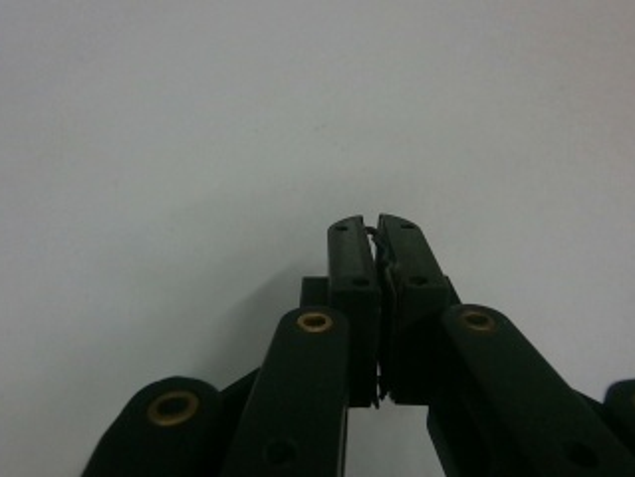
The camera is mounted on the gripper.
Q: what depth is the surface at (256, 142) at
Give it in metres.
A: ~0.16m
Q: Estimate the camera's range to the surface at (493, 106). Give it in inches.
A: ~7in
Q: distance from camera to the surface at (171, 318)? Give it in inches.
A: ~5in
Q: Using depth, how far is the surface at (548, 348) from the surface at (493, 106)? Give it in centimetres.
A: ~10cm
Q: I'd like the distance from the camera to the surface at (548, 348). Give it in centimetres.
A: ~13cm
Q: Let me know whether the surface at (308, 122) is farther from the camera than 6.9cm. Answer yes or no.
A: Yes
